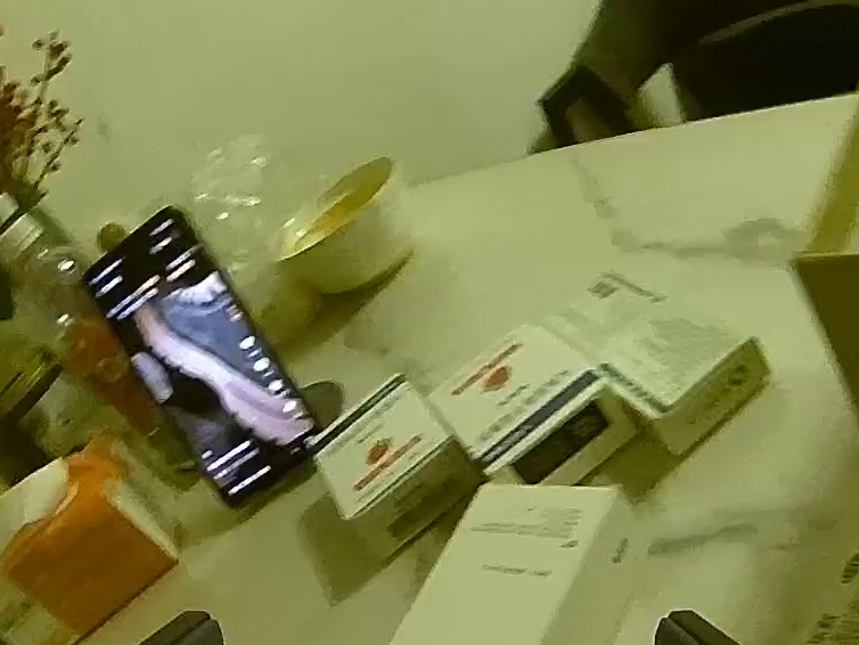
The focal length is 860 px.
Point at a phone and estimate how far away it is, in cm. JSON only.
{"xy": [201, 357], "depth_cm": 46.7}
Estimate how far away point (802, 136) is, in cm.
41.6
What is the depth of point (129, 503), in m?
0.482
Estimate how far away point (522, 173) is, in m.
0.609
